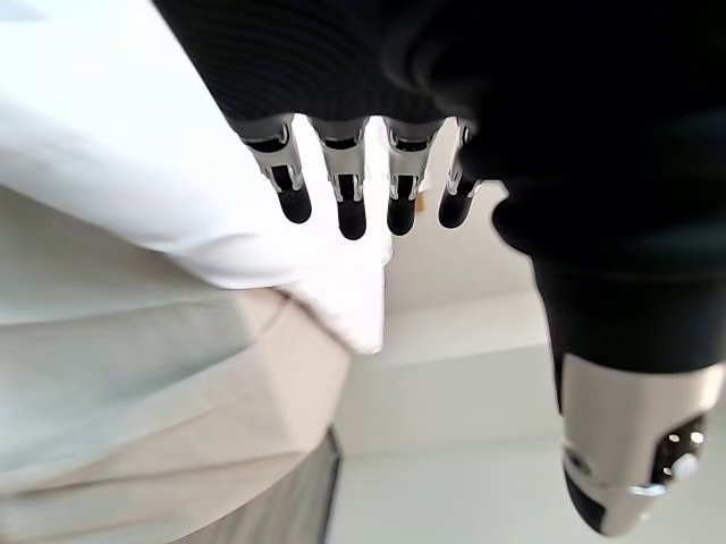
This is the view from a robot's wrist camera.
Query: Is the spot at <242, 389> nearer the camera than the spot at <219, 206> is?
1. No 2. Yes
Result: 1. No
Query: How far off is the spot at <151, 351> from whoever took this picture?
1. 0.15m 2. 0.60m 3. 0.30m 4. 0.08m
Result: 3. 0.30m
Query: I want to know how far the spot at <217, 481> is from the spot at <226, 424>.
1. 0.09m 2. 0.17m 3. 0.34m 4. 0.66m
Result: 1. 0.09m
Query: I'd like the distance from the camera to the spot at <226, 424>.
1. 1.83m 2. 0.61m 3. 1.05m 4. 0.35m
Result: 4. 0.35m
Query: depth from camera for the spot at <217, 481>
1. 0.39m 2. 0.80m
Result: 1. 0.39m
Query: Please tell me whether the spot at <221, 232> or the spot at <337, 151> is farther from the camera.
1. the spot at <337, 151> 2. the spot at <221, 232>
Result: 2. the spot at <221, 232>
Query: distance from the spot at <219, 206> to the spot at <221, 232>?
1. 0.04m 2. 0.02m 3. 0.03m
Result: 2. 0.02m
